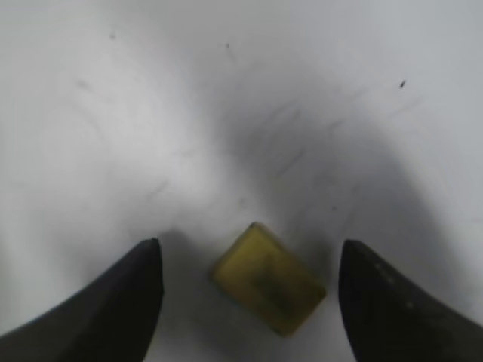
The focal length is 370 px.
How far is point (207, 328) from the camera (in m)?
0.13
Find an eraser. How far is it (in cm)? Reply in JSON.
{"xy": [268, 279], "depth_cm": 11.9}
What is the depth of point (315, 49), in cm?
12.2
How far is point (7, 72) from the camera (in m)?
0.12
